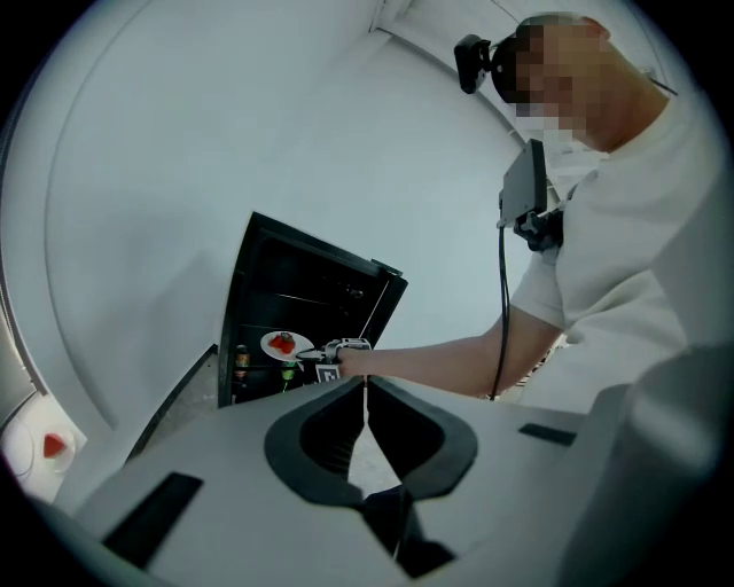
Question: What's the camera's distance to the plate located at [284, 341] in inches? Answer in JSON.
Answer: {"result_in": 17.5}

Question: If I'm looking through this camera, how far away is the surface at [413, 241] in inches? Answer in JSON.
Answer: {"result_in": 41.2}

